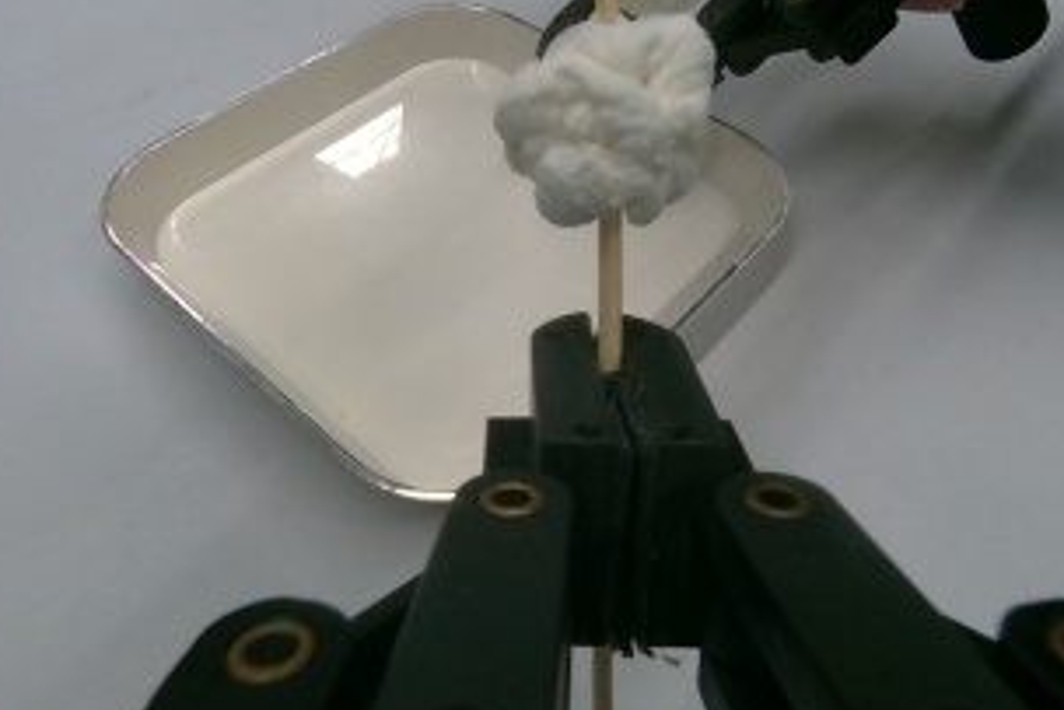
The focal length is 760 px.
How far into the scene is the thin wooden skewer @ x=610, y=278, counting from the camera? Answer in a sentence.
The camera is separated from the thin wooden skewer @ x=610, y=278 by 0.097m.
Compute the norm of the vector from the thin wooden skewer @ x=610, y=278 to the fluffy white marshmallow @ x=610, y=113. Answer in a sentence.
The direct distance between the thin wooden skewer @ x=610, y=278 and the fluffy white marshmallow @ x=610, y=113 works out to 0.021m.
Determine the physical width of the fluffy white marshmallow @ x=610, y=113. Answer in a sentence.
Width-wise, the fluffy white marshmallow @ x=610, y=113 comes in at 0.028m.
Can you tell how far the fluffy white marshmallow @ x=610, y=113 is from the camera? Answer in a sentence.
The fluffy white marshmallow @ x=610, y=113 sits 0.086m from the camera.
